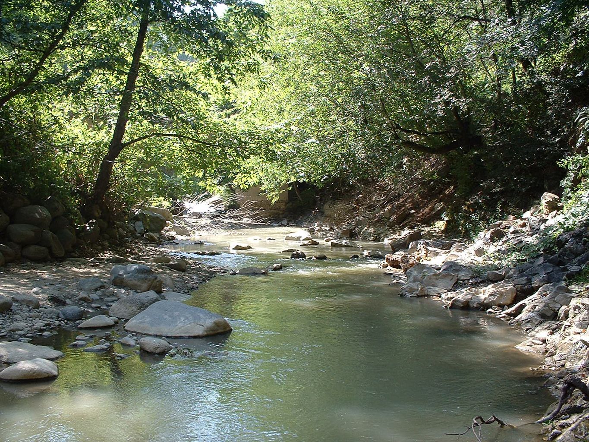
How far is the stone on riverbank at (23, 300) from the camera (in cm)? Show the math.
Edge pixels: (11, 296), (39, 305)
True span: about 40.8 cm
Span in pixels = sqrt((39 - 11)^2 + (305 - 296)^2) = 29 px
Focal length: about 520 px
Distance = focal length * true span / span in pixels = 520 * 40.8 / 29 = 731.6 cm
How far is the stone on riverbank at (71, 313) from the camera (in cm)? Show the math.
Edge pixels: (59, 313), (83, 313)
True span: about 33.4 cm
Span in pixels = 83 - 59 = 24 px
Distance = focal length * true span / span in pixels = 520 * 33.4 / 24 = 723.7 cm
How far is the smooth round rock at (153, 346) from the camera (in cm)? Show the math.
Edge pixels: (137, 342), (171, 349)
True span: about 39.5 cm
Span in pixels = sqrt((171 - 137)^2 + (349 - 342)^2) = 35 px
Distance = focal length * true span / span in pixels = 520 * 39.5 / 35 = 586.9 cm
